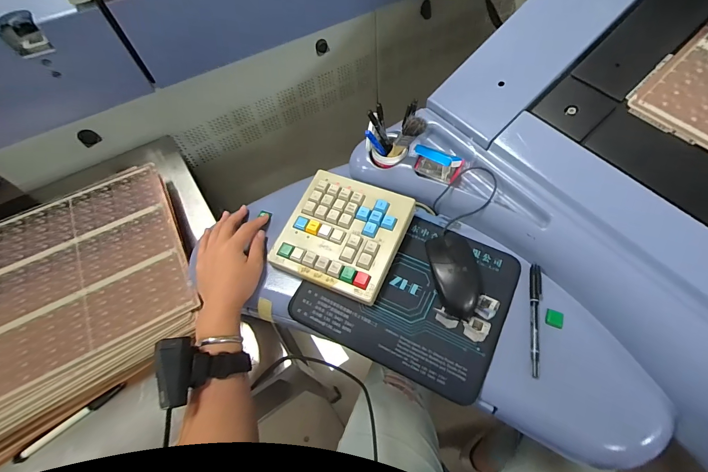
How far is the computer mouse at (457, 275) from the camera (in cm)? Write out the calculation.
Edges: (444, 231), (470, 318)
True size across the view ≈ 11.9 cm
Size in pixels = √((470 - 444)² + (318 - 231)²) = 91 px
Focal length ≈ 340 px
Distance = focal length × true size / size in pixels = 340 × 11.9 / 91 = 44.5 cm
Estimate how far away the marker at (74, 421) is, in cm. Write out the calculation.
Edges: (13, 462), (125, 383)
True size across the view ≈ 19.1 cm
Size in pixels = √((125 - 13)² + (462 - 383)²) = 137 px
Distance = focal length × true size / size in pixels = 340 × 19.1 / 137 = 47.4 cm
